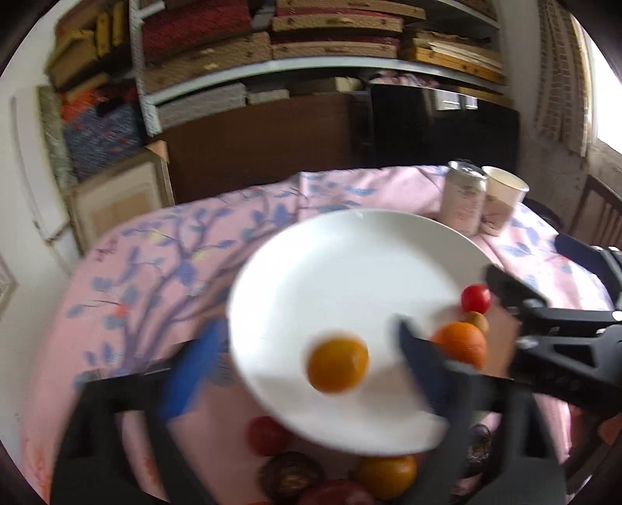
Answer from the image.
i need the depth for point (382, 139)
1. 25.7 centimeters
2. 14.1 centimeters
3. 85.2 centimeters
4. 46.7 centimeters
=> 3
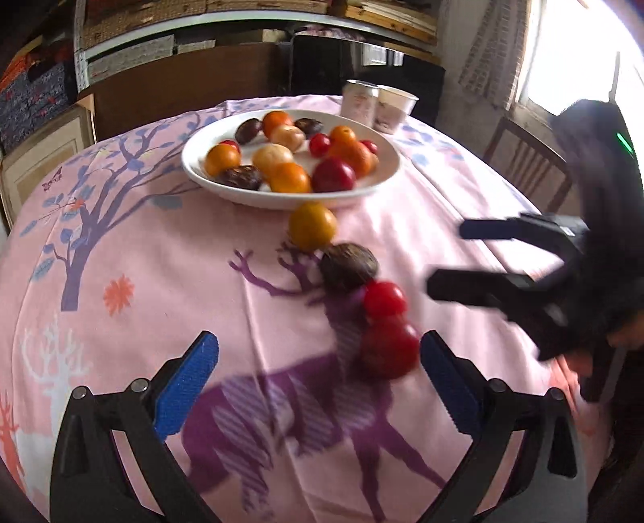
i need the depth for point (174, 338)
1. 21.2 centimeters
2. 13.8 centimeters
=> 2
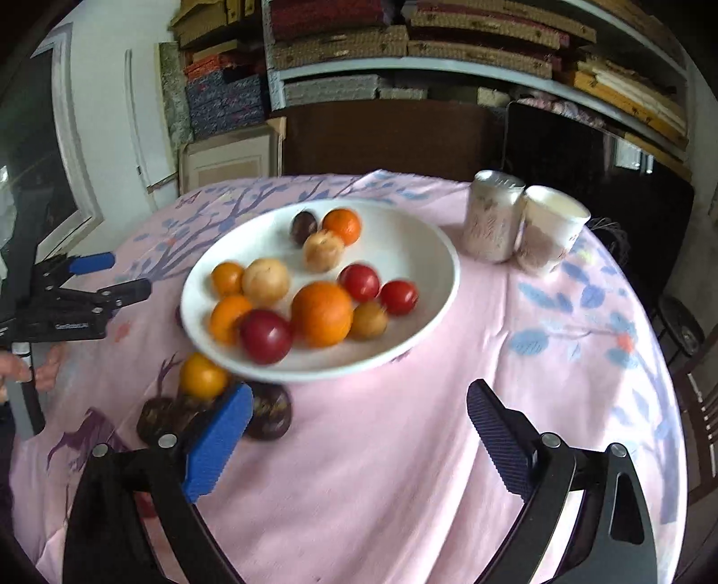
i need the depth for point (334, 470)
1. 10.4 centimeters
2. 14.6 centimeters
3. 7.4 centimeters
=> 2
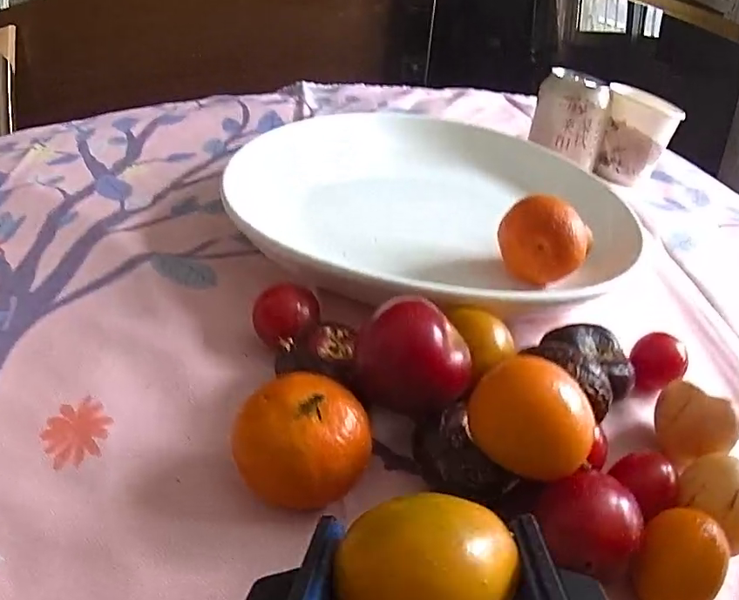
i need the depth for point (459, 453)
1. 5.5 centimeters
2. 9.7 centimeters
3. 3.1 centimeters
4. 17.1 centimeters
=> 4
